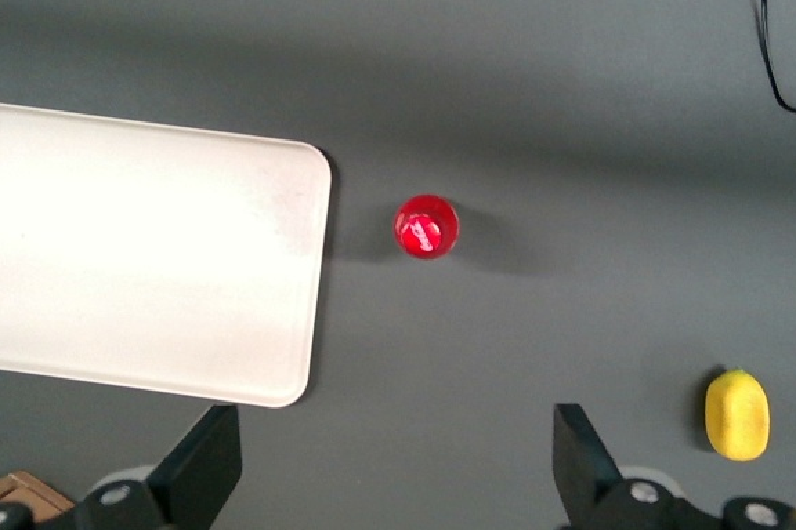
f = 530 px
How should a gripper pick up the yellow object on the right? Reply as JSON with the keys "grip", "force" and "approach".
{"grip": "close the fingers on its two long sides", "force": "gentle, so it isn't squashed", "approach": "straight down from above"}
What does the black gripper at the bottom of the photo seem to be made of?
It seems to be made mostly of black plastic or dark-coated metal, with silvery metal screws.
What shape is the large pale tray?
It is a rectangle with rounded corners.
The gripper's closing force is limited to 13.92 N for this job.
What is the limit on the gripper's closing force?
13.92 N
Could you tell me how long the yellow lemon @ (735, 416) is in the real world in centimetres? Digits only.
8.5
